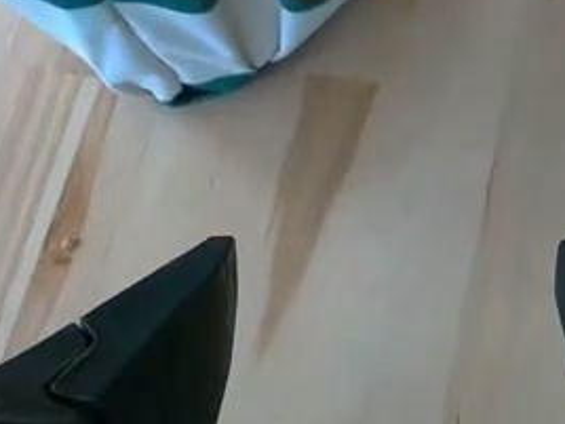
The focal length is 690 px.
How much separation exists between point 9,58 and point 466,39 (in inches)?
8.48

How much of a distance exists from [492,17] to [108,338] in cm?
25.3

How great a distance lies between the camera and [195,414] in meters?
0.088

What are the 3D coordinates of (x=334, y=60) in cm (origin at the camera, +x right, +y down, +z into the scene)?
(2.3, -6.6, 29.2)

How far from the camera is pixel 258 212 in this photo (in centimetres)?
28.5

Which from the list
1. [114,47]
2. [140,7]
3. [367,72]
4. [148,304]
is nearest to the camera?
[148,304]

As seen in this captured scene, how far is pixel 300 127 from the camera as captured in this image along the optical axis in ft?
0.947

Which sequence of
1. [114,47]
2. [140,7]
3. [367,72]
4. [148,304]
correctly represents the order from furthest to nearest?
[367,72] > [114,47] > [140,7] > [148,304]

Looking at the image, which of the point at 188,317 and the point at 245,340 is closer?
the point at 188,317

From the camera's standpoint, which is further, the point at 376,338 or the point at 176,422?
the point at 376,338

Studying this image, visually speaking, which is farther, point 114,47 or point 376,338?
point 376,338

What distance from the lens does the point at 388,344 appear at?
0.855 feet

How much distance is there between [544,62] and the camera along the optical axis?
271mm

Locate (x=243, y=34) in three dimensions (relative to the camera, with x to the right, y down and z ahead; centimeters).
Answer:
(-1.3, -6.0, 22.7)

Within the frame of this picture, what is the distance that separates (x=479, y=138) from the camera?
0.270 metres

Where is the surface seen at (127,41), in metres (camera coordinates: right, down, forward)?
(-0.051, -0.057, 0.228)

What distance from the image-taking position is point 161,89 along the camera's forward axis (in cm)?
27.6

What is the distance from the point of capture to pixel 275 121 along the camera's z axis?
292mm

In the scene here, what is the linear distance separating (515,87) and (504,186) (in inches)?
1.67

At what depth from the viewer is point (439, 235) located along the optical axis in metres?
0.265

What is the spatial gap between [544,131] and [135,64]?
160mm

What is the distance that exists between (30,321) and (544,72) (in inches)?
9.34

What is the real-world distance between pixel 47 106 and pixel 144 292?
10.21 inches
